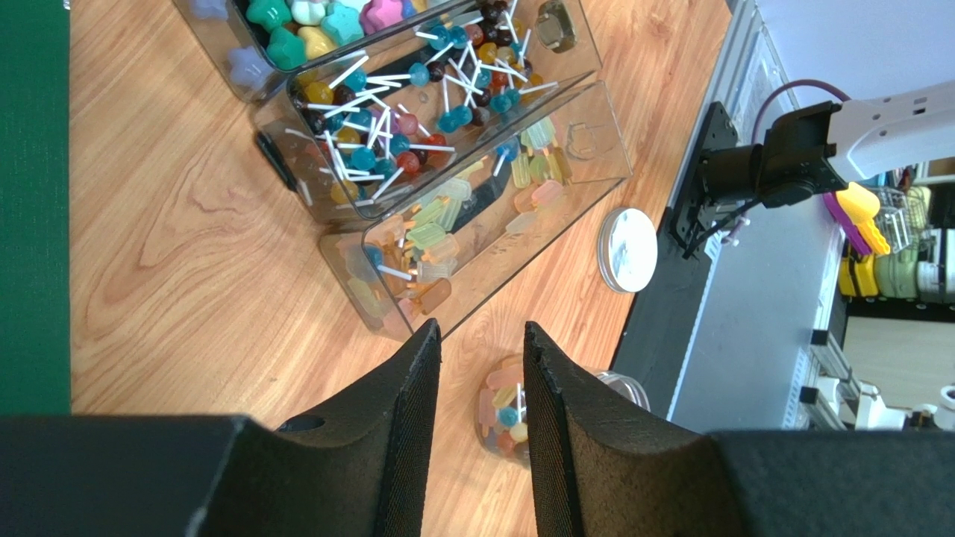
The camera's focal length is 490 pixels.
<question>Please report the distance between the fingertips and the jar at <502, 401>. Answer in centimetres. Number only.</question>
<answer>22.2</answer>
<question>The green notebook at <34, 64> right of the gripper? Reply YES or NO.</question>
<answer>NO</answer>
<question>Along the tool's pointing axis, how far past the tip is the green notebook at <34, 64> (centimetres)? Number only.</question>
<answer>11.8</answer>
